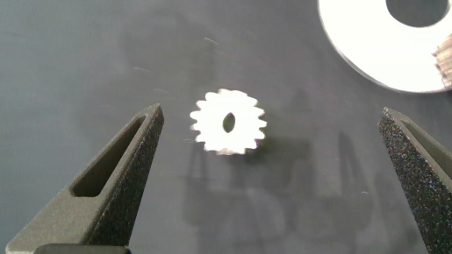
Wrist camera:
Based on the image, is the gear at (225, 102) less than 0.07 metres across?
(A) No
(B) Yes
B
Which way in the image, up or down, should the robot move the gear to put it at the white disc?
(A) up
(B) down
A
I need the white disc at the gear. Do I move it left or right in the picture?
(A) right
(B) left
B
